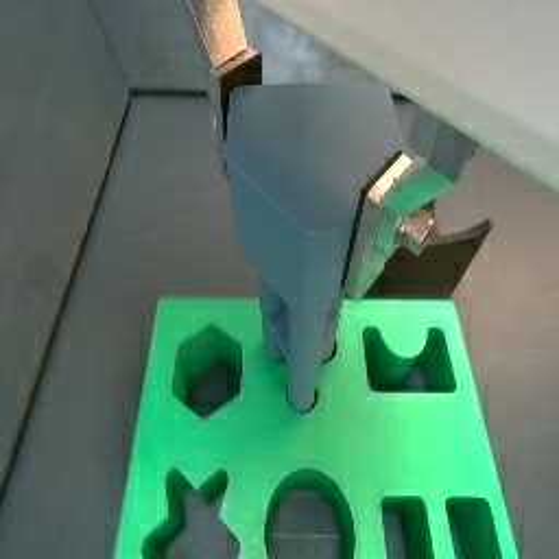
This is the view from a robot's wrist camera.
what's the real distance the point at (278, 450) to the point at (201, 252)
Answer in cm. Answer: 18.4 centimeters
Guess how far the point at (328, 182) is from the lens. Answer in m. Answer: 0.137 meters
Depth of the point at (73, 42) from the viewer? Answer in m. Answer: 0.374 meters
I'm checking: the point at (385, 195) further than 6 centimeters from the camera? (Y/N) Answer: Y
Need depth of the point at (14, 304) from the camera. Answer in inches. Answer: 11.0 inches
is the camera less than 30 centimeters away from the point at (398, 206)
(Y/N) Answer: Y
